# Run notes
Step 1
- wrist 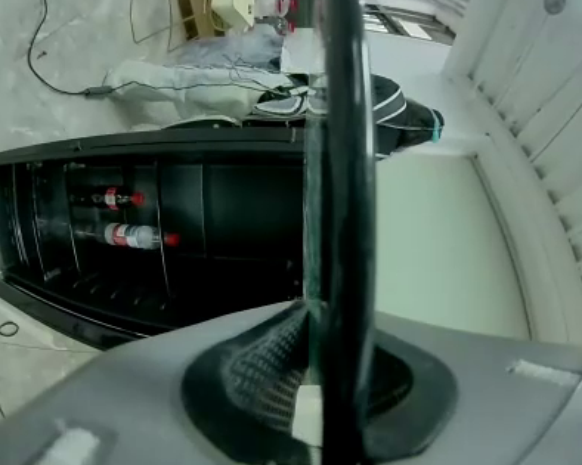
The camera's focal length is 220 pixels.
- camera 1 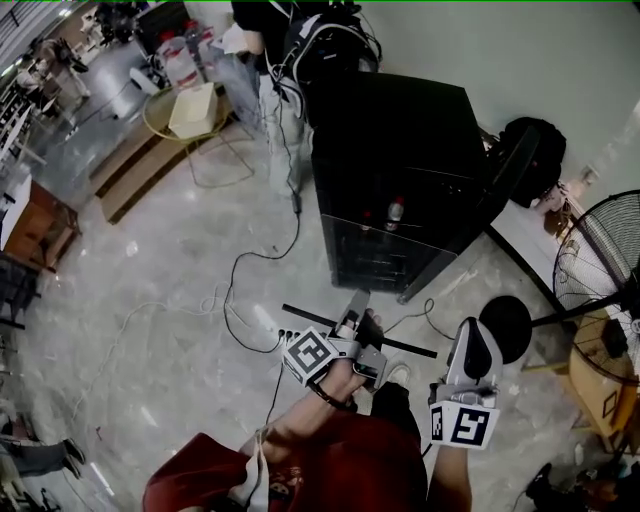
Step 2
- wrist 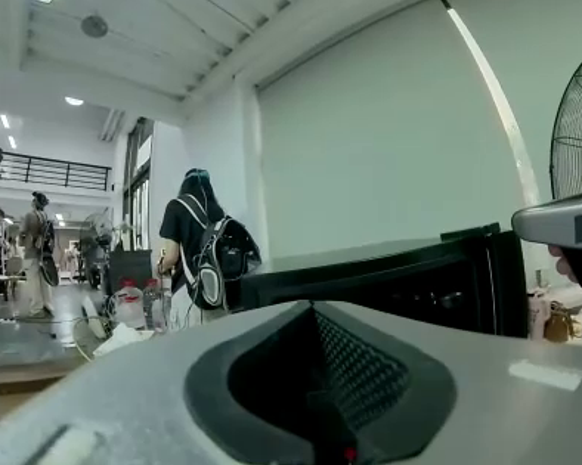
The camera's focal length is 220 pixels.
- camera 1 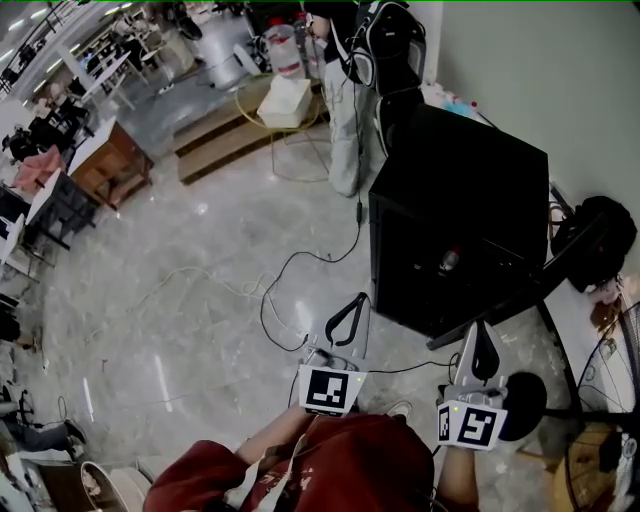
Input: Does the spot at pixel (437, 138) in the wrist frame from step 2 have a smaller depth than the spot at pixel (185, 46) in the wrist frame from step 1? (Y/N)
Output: Y.
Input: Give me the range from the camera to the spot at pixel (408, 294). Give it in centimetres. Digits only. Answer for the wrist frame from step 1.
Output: 129.2
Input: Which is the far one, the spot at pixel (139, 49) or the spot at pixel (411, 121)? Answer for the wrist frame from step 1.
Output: spot at pixel (139, 49)
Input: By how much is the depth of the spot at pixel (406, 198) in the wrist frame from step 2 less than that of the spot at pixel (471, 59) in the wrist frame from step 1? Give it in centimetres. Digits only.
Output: 40.4
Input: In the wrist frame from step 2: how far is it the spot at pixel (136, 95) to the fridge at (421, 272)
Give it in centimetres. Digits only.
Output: 301.7
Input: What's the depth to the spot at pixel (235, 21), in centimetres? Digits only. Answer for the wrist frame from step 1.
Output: 97.3
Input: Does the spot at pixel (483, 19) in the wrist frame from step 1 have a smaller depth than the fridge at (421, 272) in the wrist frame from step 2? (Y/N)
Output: N.
